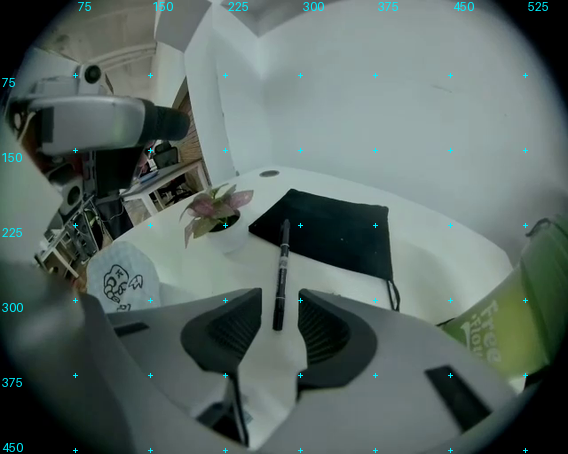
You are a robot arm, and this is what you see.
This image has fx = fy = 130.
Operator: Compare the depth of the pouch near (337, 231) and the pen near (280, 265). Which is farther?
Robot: The pouch, it's more distant.
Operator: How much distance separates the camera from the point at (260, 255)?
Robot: About 16.7 cm.
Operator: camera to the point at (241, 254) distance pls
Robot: 17.1 cm.
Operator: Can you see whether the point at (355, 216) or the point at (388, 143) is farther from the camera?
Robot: That's the point at (388, 143).
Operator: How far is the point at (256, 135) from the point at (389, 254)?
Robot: They're about 56.8 cm apart.
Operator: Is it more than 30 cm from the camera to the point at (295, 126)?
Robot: yes
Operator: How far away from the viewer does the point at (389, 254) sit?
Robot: Looks like 13.7 cm.
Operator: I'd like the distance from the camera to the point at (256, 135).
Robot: It's about 47.4 cm away.
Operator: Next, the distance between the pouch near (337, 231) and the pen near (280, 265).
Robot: Estimated: 9.3 cm.
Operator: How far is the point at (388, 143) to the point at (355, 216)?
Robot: Best guess: 25.7 cm.
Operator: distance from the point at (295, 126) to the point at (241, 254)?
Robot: Looks like 46.5 cm.
